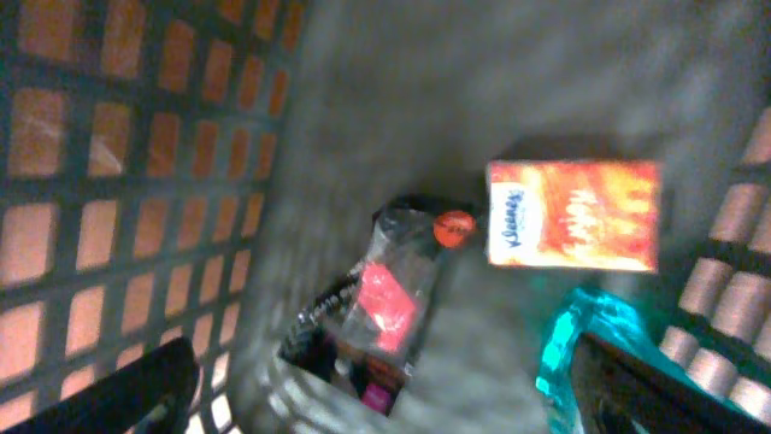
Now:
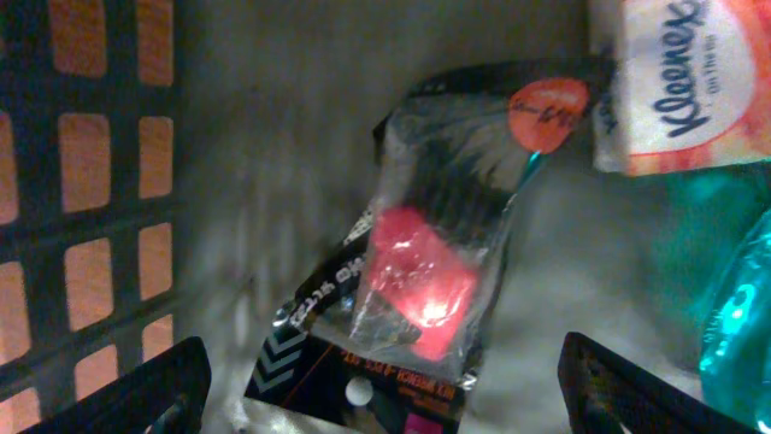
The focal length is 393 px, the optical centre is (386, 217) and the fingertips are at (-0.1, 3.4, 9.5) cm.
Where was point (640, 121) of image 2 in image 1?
[496, 239]
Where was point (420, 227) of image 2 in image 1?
[387, 274]
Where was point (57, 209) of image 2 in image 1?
[209, 240]
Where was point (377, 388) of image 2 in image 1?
[354, 364]
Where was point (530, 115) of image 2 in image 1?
[444, 227]
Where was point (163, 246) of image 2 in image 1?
[244, 263]
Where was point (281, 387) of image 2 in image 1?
[298, 354]
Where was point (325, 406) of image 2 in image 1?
[322, 370]
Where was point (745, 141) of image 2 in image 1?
[538, 256]
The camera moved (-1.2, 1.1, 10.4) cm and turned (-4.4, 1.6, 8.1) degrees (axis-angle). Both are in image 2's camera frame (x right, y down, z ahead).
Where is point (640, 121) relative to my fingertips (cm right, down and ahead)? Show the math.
Match in image 1: (496, 239)
Lens distortion: small
Corrected for the turn = (496, 239) rotated by (4.4, -1.6, -8.1) degrees = (484, 194)
Shift in x = 484 - 640 = -156 px
Pixels from centre = 484 - 386 = 98 px
Depth = (focal length * move right - pixels from centre * move ahead) / shift = (393 * (-1.2) - 98 * 10.4) / (-156) = (-471.6 - 1019.2) / (-156) = -1490.8 / (-156) = 9.6 cm
Right of the camera = (x - centre x) * depth / focal length = (640 - 386) * 9.6 / 393 = 6.2 cm
Down from the camera = (y - centre y) * depth / focal length = (121 - 217) * 9.6 / 393 = -2.3 cm
Offset = (right, down, depth) - fingertips = (6.2, -2.3, 9.6) - (-0.1, 3.4, 9.5) = (6.3, -5.7, 0.1) cm
Between the fingers? no
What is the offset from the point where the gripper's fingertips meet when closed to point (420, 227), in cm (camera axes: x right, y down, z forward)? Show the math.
Match in image 1: (387, 274)
Lens distortion: small
Corrected for the turn = (387, 274) rotated by (4.4, -1.6, -8.1) degrees = (382, 244)
Shift in x = 382 - 420 = -38 px
Pixels from centre = 382 - 386 = -4 px
Depth = (focal length * move right - pixels from centre * move ahead) / shift = (393 * (-1.2) - (-4) * 10.4) / (-38) = (-471.6 - (-41.6)) / (-38) = -430 / (-38) = 11.3 cm
Right of the camera = (x - centre x) * depth / focal length = (420 - 386) * 11.3 / 393 = 1.0 cm
Down from the camera = (y - centre y) * depth / focal length = (227 - 217) * 11.3 / 393 = 0.3 cm
Offset = (right, down, depth) - fingertips = (1.0, 0.3, 11.3) - (-0.1, 3.4, 9.5) = (1.1, -3.1, 1.8) cm
Between the fingers? no
